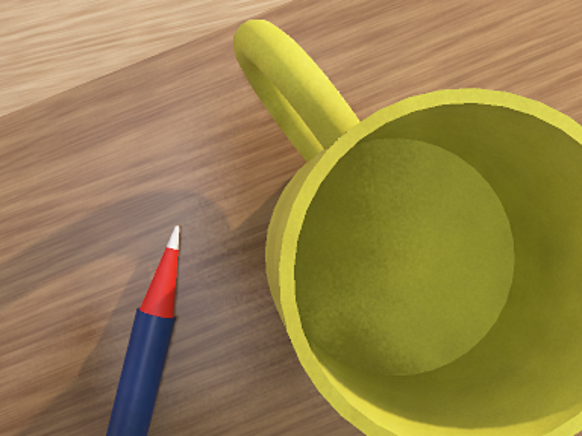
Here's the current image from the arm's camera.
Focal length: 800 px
Question: What's the range from the camera to the mug @ 452,262?
Answer: roughly 24.3 cm

Question: camera to the marker @ 132,409 distance pls
Answer: roughly 22.9 cm

Question: Along the viewing direction, how far away is pixel 41,34?
Answer: roughly 23.8 cm

